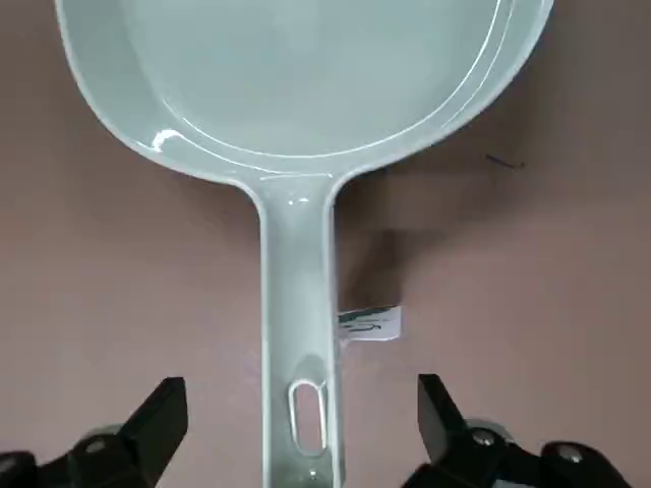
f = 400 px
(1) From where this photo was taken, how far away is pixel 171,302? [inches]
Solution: 9.6 in
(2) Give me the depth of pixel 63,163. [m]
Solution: 0.242 m
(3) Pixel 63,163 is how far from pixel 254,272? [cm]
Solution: 13.8 cm
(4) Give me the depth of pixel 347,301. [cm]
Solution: 22.7 cm
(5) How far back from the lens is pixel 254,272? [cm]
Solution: 23.3 cm
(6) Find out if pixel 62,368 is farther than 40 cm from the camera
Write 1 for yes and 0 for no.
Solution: 0
